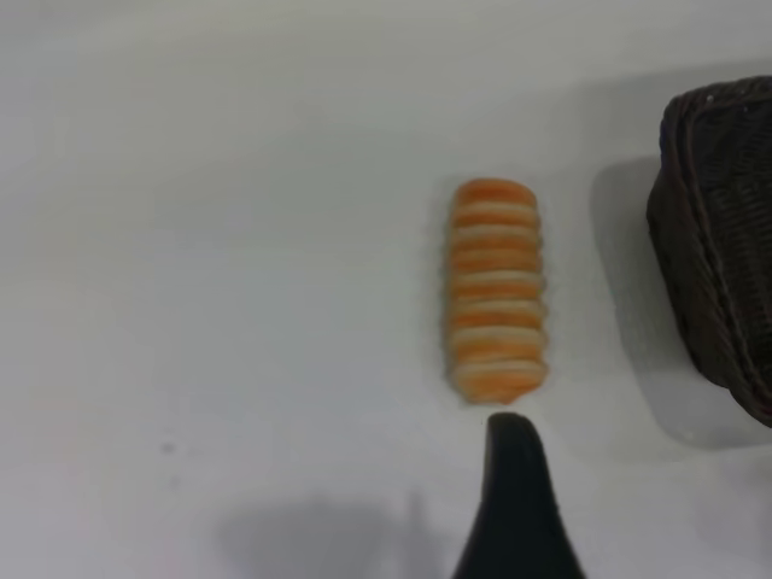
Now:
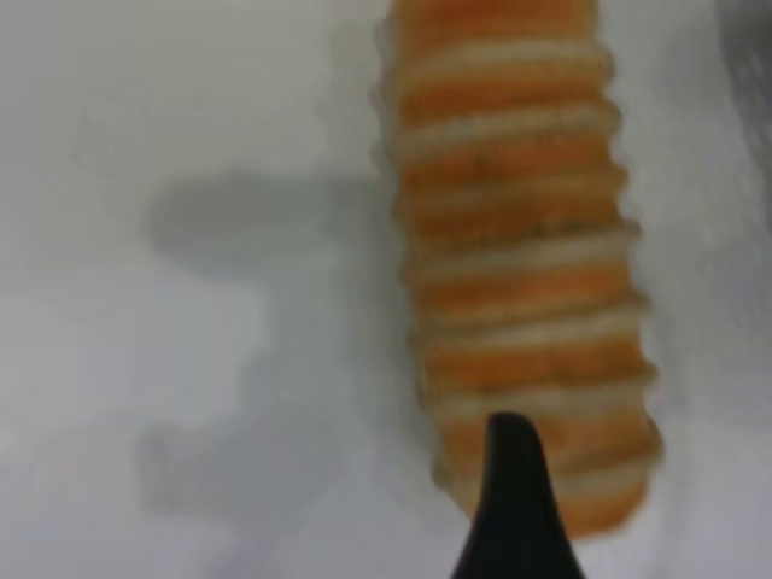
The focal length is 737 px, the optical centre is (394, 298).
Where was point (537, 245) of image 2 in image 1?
[499, 277]
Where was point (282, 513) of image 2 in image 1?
[372, 398]
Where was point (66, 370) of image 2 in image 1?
[288, 318]
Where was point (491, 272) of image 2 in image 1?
[479, 286]
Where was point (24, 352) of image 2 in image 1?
[272, 307]
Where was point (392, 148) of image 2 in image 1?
[445, 245]
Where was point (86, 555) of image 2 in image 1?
[279, 401]
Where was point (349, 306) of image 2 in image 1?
[416, 310]
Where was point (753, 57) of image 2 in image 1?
[615, 230]
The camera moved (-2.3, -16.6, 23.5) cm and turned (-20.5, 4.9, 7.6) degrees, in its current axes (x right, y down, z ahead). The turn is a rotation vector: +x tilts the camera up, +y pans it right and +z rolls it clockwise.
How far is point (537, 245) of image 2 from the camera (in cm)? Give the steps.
Same point in image 1: (499, 277)
Lens distortion: small
Without the rotation = (499, 277) rotated by (20.5, -4.9, -7.6) degrees = (418, -11)
Parallax in y = -11 − 245 = -256 px
Pixels from centre = -11 − 298 = -309 px
Depth = (focal length × move down − pixels from centre × move ahead) ÷ parallax = (737 × (-16.6) − (-309) × 23.5) ÷ (-256) = (-12234.2 − (-7261.5)) ÷ (-256) = -4972.7 ÷ (-256) = 19.4 cm
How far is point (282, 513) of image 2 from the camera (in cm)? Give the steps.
Same point in image 1: (372, 398)
Lens distortion: small
Without the rotation = (372, 398) rotated by (20.5, -4.9, -7.6) degrees = (303, 138)
Parallax in y = 138 − 513 = -375 px
Pixels from centre = 138 − 298 = -160 px
Depth = (focal length × move down − pixels from centre × move ahead) ÷ parallax = (737 × (-16.6) − (-160) × 23.5) ÷ (-375) = (-12234.2 − (-3760)) ÷ (-375) = -8474.2 ÷ (-375) = 22.6 cm
